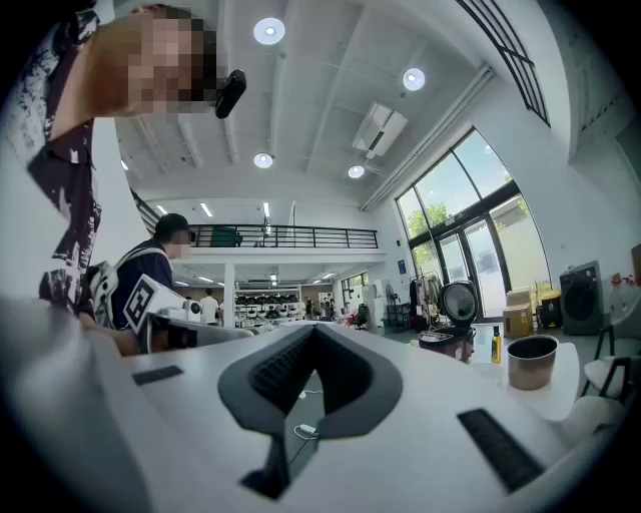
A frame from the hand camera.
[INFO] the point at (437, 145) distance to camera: 303.3 cm
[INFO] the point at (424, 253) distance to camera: 424.8 cm
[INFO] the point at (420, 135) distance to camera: 328.1 cm
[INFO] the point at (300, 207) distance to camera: 573.3 cm
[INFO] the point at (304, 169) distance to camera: 571.4 cm
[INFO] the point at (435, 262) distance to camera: 384.0 cm
